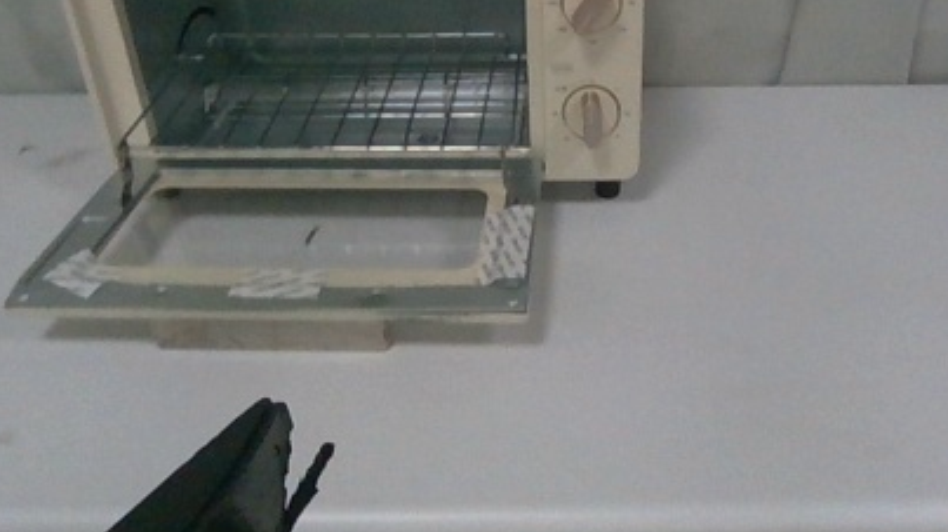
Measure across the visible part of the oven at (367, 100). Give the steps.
Actual span ≈ 35.1 cm
Edges: (92, 100), (638, 100)
Span in pixels = 638 - 92 = 546 px
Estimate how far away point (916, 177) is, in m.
0.719
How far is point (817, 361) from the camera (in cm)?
51.9
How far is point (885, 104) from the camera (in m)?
0.821
